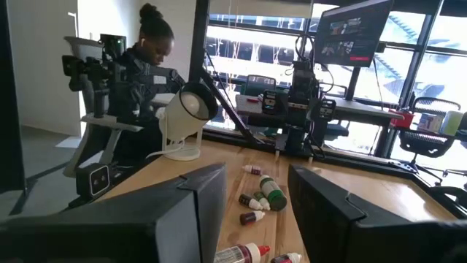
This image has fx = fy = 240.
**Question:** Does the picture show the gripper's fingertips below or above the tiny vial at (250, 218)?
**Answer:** above

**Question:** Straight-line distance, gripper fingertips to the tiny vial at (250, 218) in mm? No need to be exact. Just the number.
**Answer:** 324

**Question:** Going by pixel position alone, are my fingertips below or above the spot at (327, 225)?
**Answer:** above

